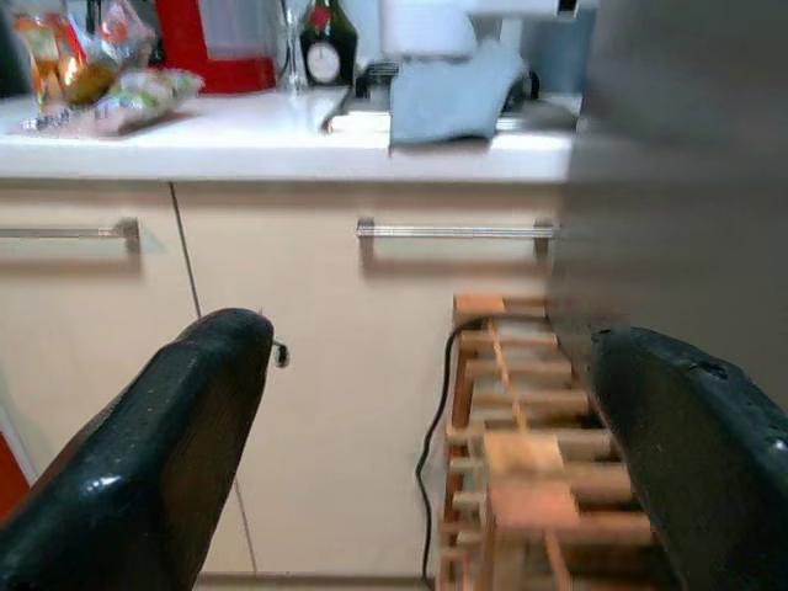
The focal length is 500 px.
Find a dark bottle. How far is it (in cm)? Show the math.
Location: (329, 37)
Edge pixels: (301, 43), (357, 43)
Size in pixels = 357 - 301 = 56 px
Physical size ≈ 9.6 cm
Distance = focal length × physical size / size in pixels = 500 × 9.6 / 56 = 85.7 cm
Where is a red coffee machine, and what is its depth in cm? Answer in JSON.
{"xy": [217, 31], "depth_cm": 76.4}
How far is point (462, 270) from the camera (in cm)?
51.8
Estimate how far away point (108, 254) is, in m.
0.53
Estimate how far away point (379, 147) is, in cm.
44.8
